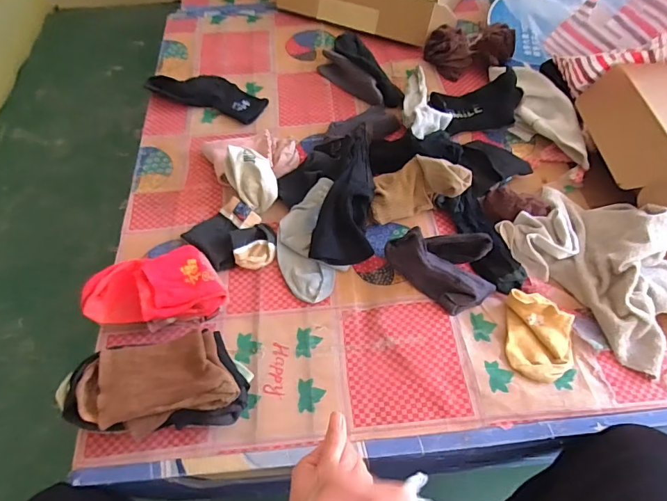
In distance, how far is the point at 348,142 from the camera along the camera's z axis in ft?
2.215

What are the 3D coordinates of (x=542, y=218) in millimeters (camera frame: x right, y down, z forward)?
(304, -46, 619)

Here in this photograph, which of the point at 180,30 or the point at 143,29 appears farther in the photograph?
the point at 143,29

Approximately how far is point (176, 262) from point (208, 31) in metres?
0.626

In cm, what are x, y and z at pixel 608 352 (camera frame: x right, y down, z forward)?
(36.0, 13.3, 55.4)

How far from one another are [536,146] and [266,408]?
618 mm

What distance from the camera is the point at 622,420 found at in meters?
0.514

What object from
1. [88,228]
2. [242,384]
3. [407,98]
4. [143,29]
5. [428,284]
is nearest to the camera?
[242,384]

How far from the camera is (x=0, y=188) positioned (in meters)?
1.518

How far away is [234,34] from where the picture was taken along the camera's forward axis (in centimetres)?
93.9

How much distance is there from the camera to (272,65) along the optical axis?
35.04 inches

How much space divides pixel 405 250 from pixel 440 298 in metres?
0.082

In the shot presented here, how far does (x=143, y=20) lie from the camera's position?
200.1cm

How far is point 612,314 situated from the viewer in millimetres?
549

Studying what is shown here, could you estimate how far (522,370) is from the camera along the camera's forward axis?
1.758ft

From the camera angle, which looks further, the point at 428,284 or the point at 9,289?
the point at 9,289

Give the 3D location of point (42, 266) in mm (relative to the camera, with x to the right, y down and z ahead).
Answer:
(-915, 51, 1336)

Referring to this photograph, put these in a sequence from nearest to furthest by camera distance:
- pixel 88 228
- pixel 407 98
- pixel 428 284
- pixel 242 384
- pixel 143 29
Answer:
pixel 242 384 < pixel 428 284 < pixel 407 98 < pixel 88 228 < pixel 143 29

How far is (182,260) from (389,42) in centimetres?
64.0

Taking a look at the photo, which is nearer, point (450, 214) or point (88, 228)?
point (450, 214)

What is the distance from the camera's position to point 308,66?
0.882m

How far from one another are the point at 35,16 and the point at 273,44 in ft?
5.801

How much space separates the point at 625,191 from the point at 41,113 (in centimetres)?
197.2
